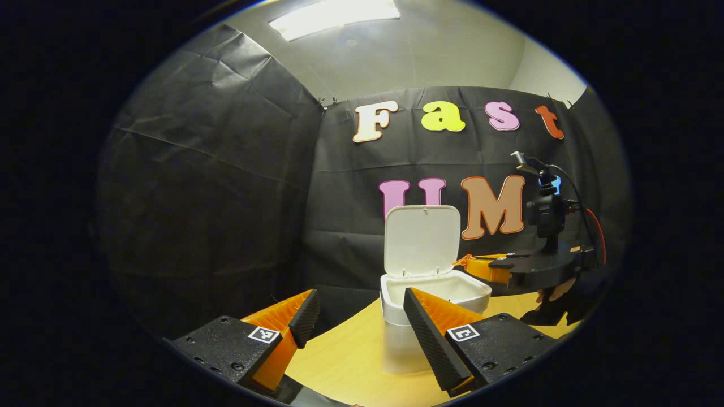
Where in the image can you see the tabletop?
(345, 356)

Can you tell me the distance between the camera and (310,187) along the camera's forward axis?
38.14 inches

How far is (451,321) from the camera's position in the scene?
76 mm

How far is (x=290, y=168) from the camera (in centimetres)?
76.1

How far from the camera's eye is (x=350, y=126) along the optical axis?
0.982 metres

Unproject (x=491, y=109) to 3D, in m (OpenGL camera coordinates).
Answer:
(0.701, 0.592, -0.643)

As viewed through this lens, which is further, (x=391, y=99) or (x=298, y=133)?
(x=391, y=99)

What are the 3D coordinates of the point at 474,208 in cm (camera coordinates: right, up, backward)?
(50.0, -1.6, -68.2)

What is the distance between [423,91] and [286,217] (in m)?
1.105

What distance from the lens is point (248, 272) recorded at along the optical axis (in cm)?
48.8

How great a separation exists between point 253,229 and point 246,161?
262 millimetres

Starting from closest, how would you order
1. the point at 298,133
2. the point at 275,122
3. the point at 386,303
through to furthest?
the point at 386,303
the point at 275,122
the point at 298,133

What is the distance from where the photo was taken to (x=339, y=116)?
1.023 metres

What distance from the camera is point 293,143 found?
0.761 meters

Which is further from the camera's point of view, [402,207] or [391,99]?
[391,99]

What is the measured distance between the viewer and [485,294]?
0.786ft

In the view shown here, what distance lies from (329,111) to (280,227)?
922 mm

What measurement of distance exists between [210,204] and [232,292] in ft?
1.060
